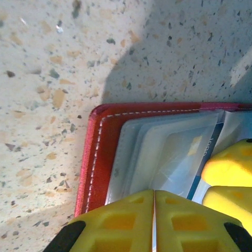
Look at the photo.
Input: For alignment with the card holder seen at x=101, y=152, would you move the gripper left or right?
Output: The answer is left.
